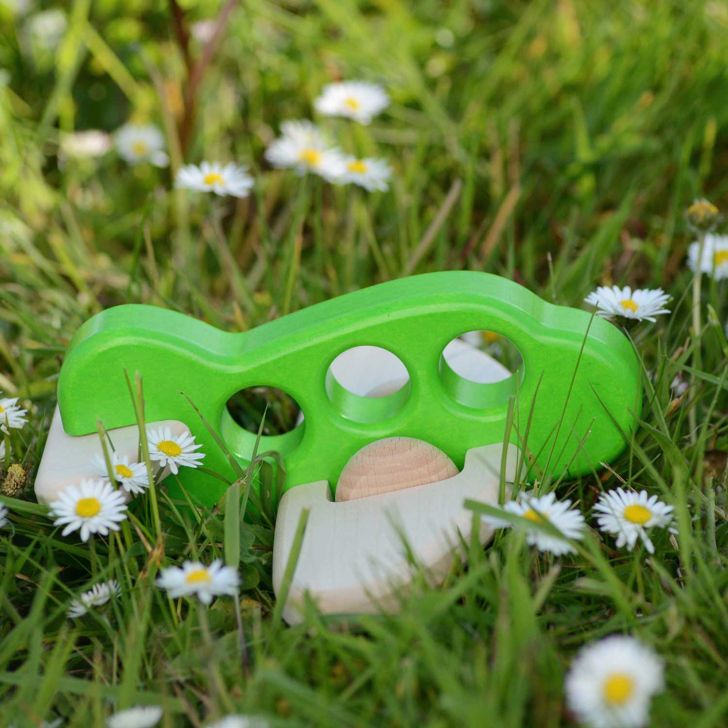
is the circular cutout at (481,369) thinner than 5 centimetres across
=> Yes
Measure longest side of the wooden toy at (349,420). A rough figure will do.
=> 15 centimetres
